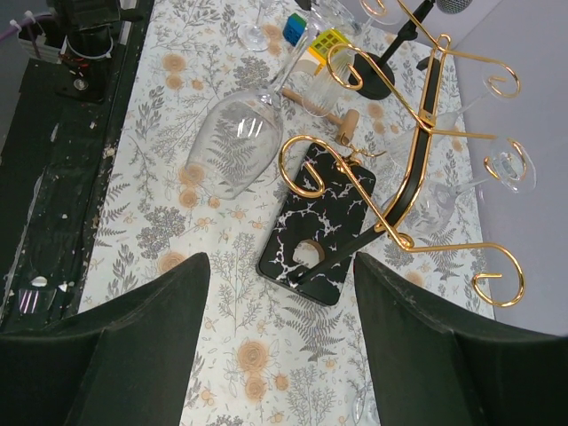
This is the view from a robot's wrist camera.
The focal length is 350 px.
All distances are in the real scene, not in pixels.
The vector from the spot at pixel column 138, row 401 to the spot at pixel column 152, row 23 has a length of 69.8 cm.
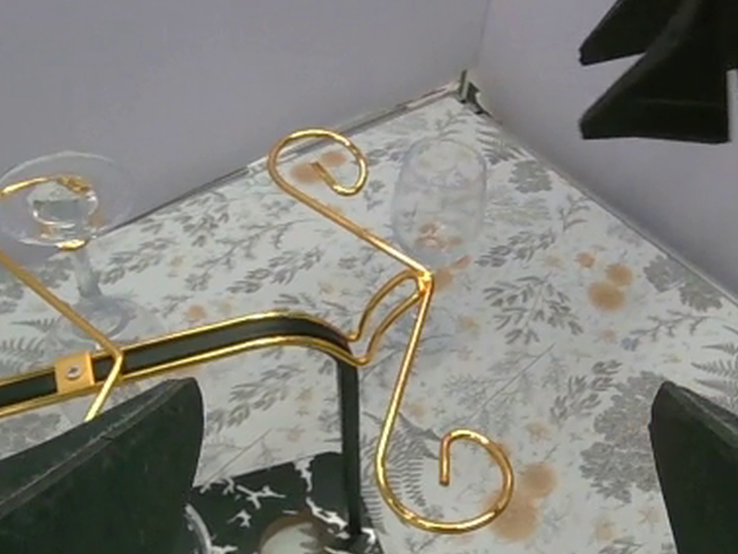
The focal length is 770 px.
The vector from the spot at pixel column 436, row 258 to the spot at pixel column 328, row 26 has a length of 28.2 cm.
